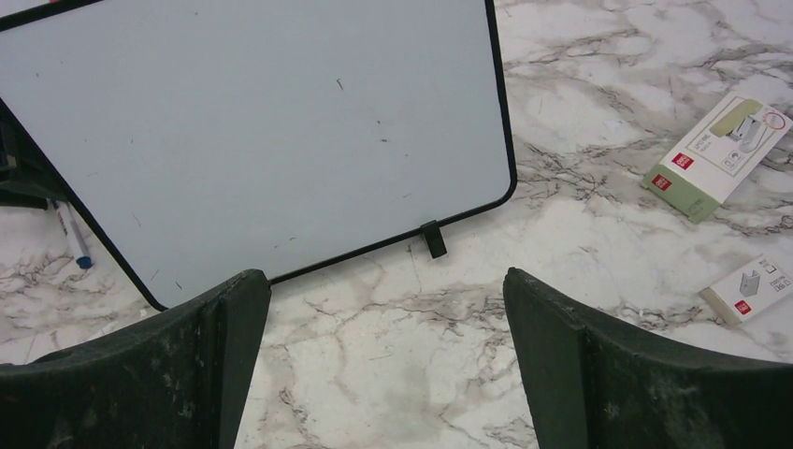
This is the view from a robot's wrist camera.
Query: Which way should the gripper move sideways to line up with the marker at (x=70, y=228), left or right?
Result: Left.
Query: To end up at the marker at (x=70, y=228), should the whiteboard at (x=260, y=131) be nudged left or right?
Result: Left.
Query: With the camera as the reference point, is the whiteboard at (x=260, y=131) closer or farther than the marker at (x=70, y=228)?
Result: Closer.
